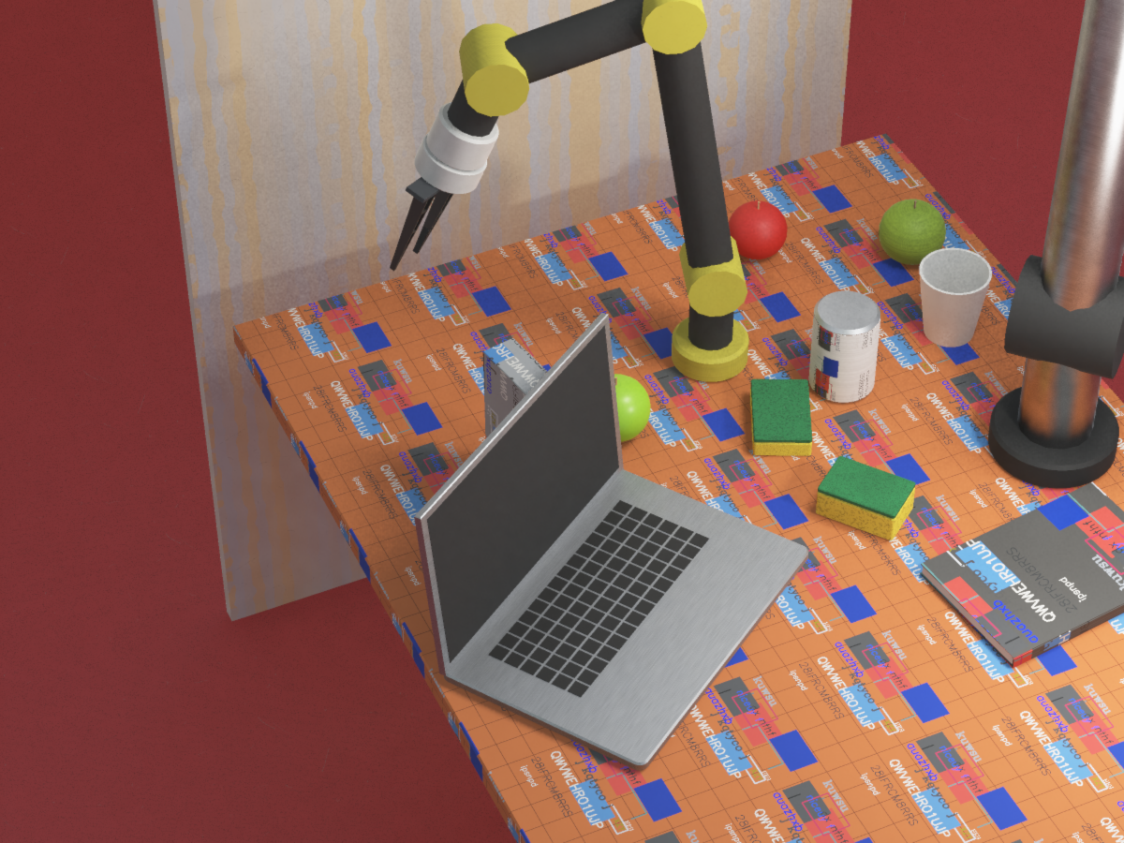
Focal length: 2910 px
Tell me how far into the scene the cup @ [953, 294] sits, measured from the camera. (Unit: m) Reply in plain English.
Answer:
From the lens, the cup @ [953, 294] is about 3.3 m away.
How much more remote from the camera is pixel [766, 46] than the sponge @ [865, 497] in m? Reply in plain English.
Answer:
The front-to-back separation from the sponge @ [865, 497] back to pixel [766, 46] is 0.5 m.
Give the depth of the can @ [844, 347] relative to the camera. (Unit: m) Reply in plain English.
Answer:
From the viewpoint of this photo, the can @ [844, 347] is 3.2 m away.
